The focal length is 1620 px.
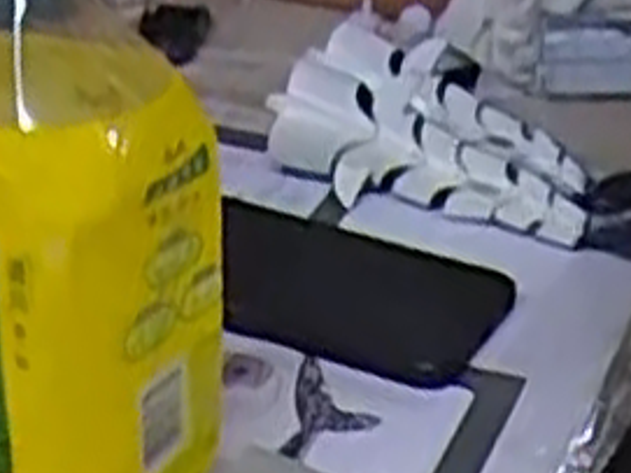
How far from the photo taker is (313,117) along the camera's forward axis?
70.5 cm

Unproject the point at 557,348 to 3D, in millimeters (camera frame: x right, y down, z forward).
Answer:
(93, 43, 629)

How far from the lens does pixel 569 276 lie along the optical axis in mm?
664

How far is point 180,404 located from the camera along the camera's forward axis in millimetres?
482

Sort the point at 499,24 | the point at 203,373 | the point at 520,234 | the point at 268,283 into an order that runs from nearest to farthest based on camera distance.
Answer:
1. the point at 203,373
2. the point at 268,283
3. the point at 520,234
4. the point at 499,24

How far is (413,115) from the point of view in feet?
2.31

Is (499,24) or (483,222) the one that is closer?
(483,222)

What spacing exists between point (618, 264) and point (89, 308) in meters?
0.29

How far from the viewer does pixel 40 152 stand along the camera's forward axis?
43.0 cm

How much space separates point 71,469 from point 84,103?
0.12 meters

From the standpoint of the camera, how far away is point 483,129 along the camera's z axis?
0.71 meters

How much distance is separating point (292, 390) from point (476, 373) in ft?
0.22

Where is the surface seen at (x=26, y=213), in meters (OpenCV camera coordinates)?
(-0.077, -0.006, 0.430)

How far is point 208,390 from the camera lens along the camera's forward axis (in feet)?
1.64

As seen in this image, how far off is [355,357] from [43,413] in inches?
6.49

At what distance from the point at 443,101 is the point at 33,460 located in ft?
1.05

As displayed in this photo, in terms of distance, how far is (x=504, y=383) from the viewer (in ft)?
1.94

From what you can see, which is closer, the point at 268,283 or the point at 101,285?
the point at 101,285

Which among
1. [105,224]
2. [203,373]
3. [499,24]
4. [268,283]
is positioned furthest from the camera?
[499,24]

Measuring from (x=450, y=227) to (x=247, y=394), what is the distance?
0.470 ft

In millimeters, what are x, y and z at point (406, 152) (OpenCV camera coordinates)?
(39, -36, 696)

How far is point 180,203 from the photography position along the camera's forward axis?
0.47 metres

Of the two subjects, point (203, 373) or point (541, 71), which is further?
point (541, 71)
